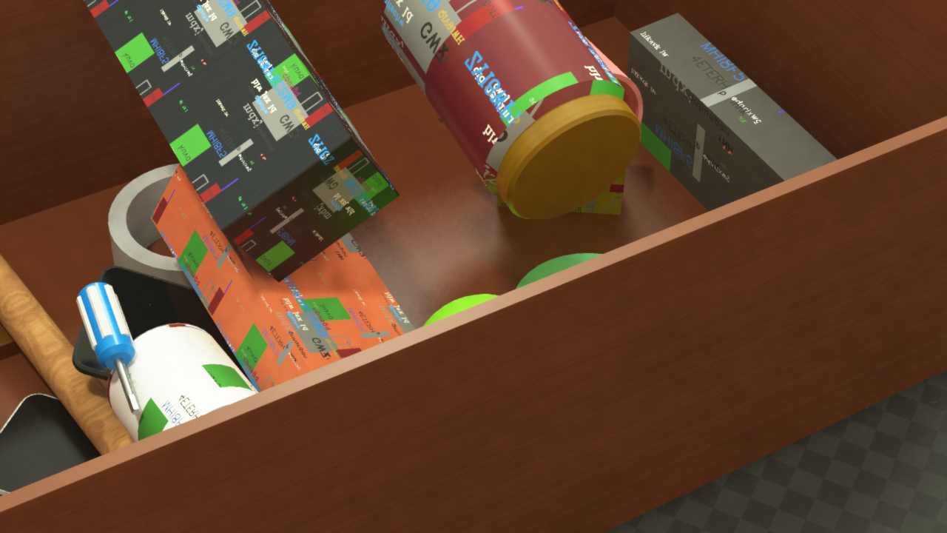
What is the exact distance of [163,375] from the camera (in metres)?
0.91

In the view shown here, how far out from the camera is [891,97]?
42.20 inches

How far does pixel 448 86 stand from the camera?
92.3cm

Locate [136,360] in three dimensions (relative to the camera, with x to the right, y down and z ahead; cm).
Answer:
(-17.6, 4.9, 92.4)

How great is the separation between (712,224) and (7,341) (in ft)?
1.47

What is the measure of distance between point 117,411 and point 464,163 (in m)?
0.35

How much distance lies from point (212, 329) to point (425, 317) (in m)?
0.15

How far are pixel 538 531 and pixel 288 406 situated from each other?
0.23 metres

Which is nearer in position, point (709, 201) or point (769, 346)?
point (769, 346)

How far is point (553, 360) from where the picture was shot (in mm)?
854

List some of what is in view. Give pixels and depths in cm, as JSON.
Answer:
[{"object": "screwdriver", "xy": [109, 333], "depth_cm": 91.5}]

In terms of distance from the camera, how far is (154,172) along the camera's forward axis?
111.2cm

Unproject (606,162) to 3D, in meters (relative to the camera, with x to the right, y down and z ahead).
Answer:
(0.070, -0.055, 0.929)

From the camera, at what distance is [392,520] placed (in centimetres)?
86.8

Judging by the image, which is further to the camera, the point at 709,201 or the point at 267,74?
the point at 709,201

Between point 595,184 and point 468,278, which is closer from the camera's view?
point 595,184

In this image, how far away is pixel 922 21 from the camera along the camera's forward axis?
1024mm

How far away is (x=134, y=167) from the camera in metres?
1.17
